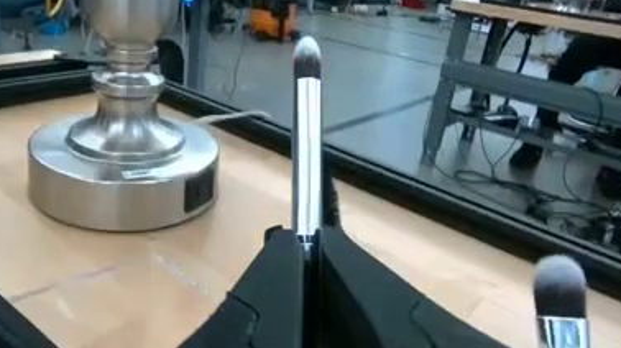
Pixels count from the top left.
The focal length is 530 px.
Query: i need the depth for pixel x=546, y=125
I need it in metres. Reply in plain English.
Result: Around 2.66 m.
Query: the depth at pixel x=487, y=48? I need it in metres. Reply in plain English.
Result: 2.61 m or so.
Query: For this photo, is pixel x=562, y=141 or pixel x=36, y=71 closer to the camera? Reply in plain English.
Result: Pixel x=36, y=71 is closest.
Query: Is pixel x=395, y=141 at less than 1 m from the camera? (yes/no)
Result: No.
